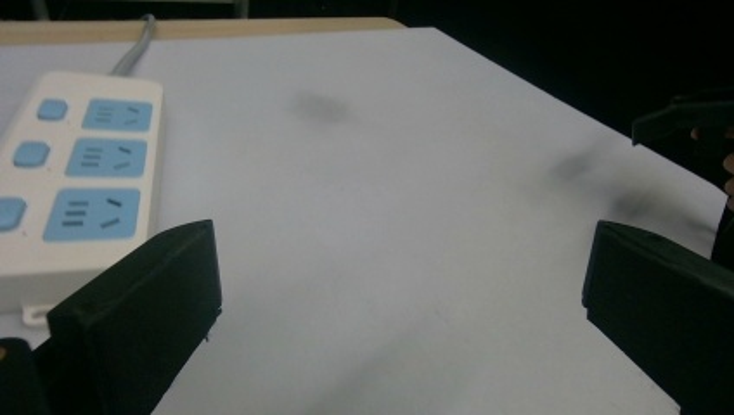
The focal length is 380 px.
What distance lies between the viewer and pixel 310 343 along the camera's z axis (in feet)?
0.628

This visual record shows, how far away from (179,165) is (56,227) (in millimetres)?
99

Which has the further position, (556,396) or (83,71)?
(83,71)

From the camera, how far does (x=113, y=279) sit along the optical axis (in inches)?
2.42

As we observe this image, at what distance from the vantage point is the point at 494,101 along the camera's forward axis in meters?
0.487

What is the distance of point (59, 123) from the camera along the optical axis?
0.210 meters

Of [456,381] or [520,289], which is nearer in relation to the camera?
[456,381]

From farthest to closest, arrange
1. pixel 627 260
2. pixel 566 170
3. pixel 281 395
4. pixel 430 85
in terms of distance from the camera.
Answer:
1. pixel 430 85
2. pixel 566 170
3. pixel 281 395
4. pixel 627 260

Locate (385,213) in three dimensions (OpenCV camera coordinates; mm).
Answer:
(13, 4, 277)

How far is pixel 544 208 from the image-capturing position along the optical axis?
340 mm

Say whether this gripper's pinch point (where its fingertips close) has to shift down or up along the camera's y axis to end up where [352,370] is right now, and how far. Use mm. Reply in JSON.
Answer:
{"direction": "down", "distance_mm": 74}

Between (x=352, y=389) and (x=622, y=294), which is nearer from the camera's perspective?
(x=622, y=294)

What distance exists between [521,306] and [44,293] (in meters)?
0.257

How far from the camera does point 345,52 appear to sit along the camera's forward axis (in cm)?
46.9

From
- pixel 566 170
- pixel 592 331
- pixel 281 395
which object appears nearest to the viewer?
pixel 281 395

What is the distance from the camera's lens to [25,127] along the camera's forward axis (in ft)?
0.661

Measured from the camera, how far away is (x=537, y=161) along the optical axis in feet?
1.317

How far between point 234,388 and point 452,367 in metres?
0.112

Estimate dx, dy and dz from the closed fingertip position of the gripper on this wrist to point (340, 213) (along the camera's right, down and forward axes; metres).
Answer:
(-0.029, -0.003, 0.151)

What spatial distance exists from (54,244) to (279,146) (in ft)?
0.550

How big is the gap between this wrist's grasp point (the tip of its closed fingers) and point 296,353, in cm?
10.7

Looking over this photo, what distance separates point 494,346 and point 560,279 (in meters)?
0.094

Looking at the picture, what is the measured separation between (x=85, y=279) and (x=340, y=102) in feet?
0.893

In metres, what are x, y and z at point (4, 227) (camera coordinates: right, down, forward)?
(-0.153, 0.008, 0.158)

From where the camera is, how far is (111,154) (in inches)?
8.02

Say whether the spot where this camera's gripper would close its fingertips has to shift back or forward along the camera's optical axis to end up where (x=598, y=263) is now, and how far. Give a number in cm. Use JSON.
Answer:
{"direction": "back", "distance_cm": 3.2}

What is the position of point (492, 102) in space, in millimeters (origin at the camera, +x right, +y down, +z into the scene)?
(161, -135, 483)
